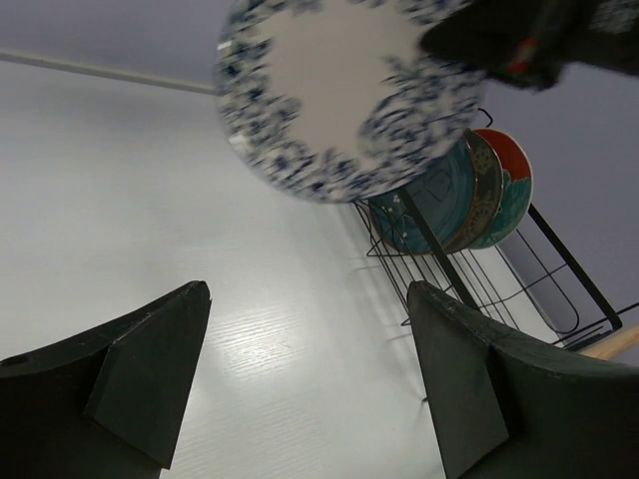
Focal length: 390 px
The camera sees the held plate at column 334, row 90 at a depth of 31.3 centimetres.
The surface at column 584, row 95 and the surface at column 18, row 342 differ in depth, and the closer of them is the surface at column 18, row 342.
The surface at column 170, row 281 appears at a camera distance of 42.9 centimetres.
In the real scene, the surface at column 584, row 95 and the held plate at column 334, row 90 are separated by 66.5 centimetres, point to point.
